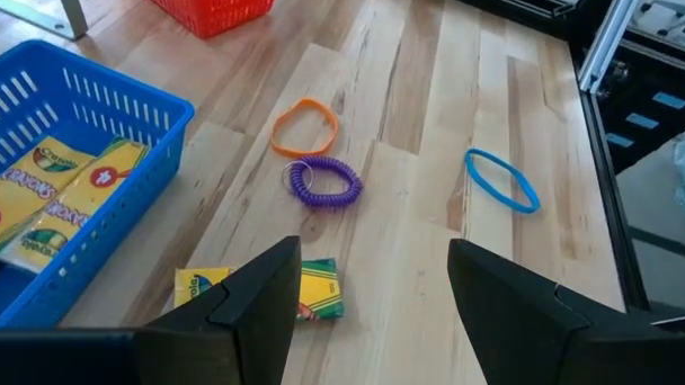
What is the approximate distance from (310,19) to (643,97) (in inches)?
19.58

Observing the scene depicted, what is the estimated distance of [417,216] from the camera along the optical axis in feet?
0.930

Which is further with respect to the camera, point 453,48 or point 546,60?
point 546,60

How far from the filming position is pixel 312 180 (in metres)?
0.277

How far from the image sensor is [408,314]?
238 mm

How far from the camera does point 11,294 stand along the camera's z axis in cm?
19.0

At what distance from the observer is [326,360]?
0.212m

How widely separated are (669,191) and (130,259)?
2341 millimetres

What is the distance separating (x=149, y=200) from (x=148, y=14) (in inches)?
8.52

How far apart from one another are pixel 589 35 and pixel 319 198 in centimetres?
47.1

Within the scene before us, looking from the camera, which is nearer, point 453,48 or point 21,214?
point 21,214

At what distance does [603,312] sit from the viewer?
0.208ft

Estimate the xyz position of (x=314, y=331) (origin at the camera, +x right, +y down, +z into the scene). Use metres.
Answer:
(-0.017, 0.084, 0.219)

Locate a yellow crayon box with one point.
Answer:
(304, 293)

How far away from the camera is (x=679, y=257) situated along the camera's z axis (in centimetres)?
155.0

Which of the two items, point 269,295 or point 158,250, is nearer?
point 269,295

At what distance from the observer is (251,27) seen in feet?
1.200

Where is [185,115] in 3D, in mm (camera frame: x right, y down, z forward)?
(-92, -45, 213)

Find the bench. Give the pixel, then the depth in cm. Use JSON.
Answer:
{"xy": [429, 113], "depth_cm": 35.5}
